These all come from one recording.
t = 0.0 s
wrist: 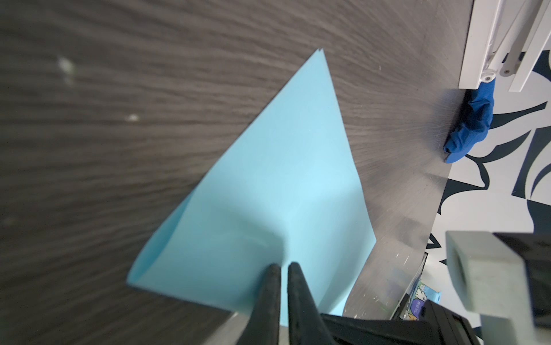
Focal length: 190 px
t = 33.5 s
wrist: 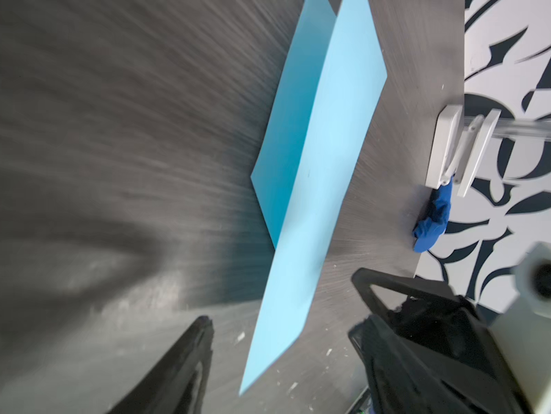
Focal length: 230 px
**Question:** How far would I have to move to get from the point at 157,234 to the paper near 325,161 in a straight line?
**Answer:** 12.1 cm

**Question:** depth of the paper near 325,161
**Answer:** 17.1 cm

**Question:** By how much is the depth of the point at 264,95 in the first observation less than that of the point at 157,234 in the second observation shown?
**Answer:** 3.1 cm

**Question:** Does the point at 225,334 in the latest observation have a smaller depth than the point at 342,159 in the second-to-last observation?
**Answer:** no

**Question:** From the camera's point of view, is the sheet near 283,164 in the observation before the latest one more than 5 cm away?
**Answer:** yes

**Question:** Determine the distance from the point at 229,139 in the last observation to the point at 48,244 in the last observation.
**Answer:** 7.4 cm

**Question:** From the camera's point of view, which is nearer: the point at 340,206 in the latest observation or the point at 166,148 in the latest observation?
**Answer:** the point at 166,148 in the latest observation

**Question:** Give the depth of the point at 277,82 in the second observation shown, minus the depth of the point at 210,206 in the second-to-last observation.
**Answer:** 5.8 cm

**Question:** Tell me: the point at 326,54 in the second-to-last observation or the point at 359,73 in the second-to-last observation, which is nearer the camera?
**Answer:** the point at 326,54 in the second-to-last observation

